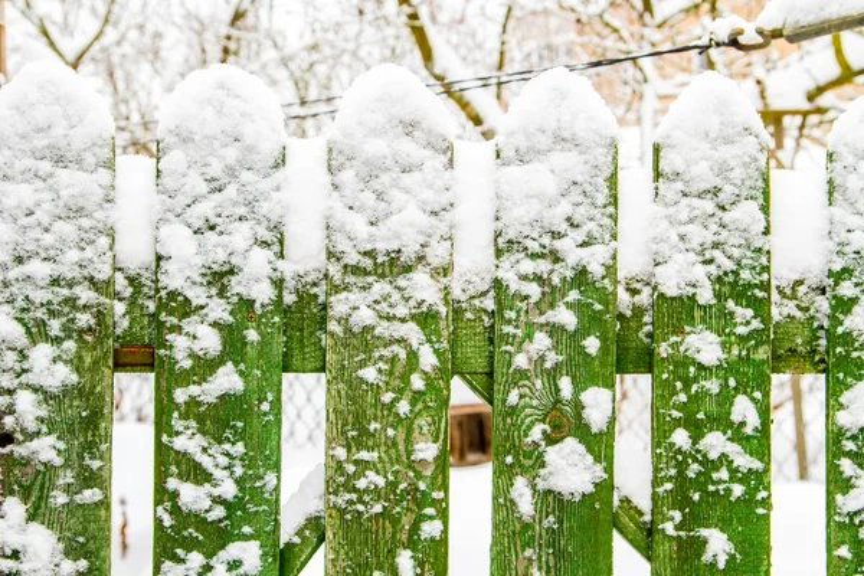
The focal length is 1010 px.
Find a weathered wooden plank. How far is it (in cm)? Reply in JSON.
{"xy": [218, 326], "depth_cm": 81.7}
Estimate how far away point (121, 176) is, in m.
0.83
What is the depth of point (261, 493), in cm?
81.8
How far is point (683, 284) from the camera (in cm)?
82.0
